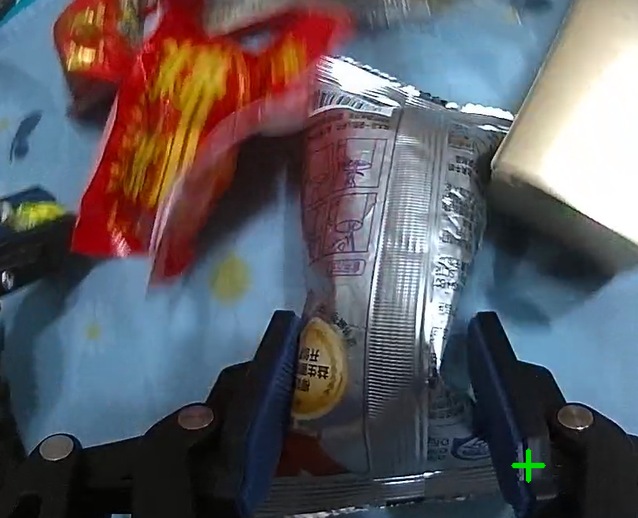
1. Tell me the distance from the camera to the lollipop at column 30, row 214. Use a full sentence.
The camera is separated from the lollipop at column 30, row 214 by 0.159 m.
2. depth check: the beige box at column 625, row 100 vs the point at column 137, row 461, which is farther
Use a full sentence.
Between the beige box at column 625, row 100 and the point at column 137, row 461, the object deeper in the scene is the beige box at column 625, row 100.
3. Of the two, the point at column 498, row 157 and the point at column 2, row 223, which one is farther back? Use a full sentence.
Comparing the point at column 2, row 223 and the point at column 498, row 157, the more distant object is the point at column 2, row 223.
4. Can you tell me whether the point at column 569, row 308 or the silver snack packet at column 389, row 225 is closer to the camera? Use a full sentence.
From the camera's viewpoint, the closer of the point at column 569, row 308 and the silver snack packet at column 389, row 225 is the silver snack packet at column 389, row 225.
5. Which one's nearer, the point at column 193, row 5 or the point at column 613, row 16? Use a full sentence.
Of the point at column 193, row 5 and the point at column 613, row 16, the lower depth value goes to the point at column 613, row 16.
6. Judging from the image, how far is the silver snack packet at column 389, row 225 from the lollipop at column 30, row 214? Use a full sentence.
The distance of the silver snack packet at column 389, row 225 from the lollipop at column 30, row 214 is about 0.137 m.
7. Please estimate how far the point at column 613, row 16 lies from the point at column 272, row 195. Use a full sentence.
The distance of the point at column 613, row 16 from the point at column 272, row 195 is about 0.114 m.
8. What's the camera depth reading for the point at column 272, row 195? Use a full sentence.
The point at column 272, row 195 lies at roughly 0.154 m from the camera.
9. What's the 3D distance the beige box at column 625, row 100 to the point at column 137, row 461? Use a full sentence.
From the beige box at column 625, row 100 to the point at column 137, row 461 it is 0.123 m.
